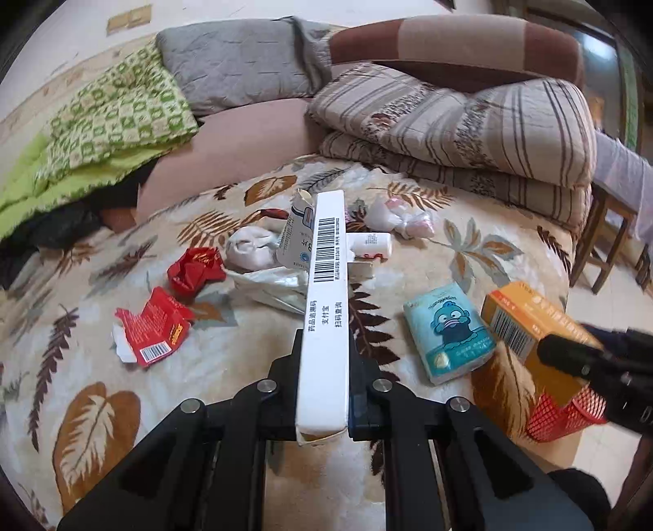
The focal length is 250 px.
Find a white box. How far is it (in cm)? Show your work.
Pixel: (327, 293)
Endpoints: (305, 314), (348, 315)
Size in the image = √((348 − 305)² + (315 − 314)²) = 43 px
Real size ≈ 1.5 cm
Distance from the camera = focal length × real size / size in the image = 250 × 1.5 / 43 = 8.7 cm
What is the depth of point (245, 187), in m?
0.534
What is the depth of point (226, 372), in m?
0.181
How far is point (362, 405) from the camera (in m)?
0.069
